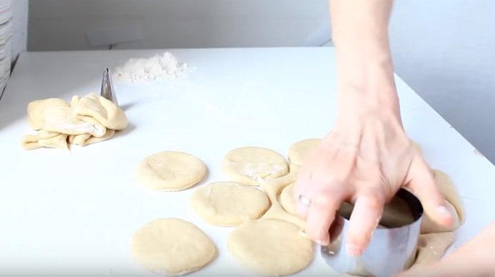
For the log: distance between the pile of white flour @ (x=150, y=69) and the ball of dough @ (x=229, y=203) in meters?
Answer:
0.345
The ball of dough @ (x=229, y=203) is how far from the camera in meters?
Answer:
0.912
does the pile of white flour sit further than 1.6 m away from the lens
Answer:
No
